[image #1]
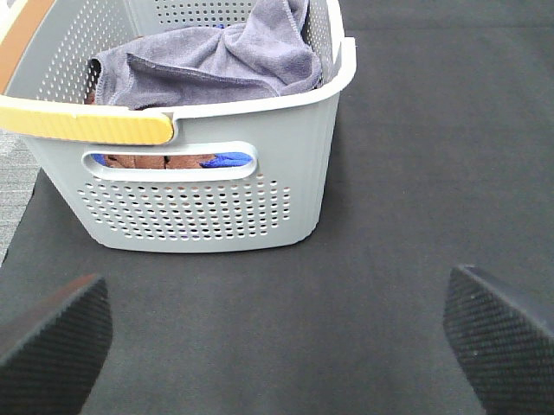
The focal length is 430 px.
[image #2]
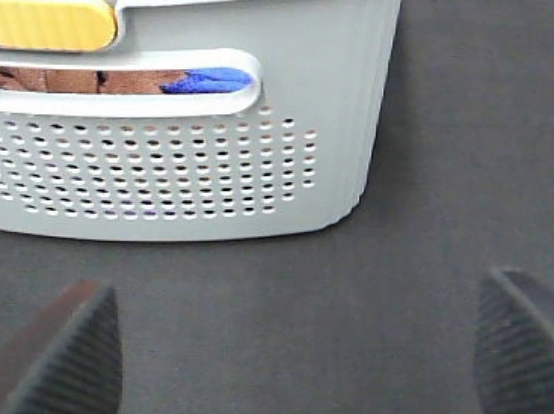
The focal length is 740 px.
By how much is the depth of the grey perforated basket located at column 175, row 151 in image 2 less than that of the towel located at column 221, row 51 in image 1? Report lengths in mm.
164 mm.

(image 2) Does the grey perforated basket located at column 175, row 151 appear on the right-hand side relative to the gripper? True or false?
False.

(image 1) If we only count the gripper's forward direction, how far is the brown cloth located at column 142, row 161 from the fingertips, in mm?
About 301 mm.

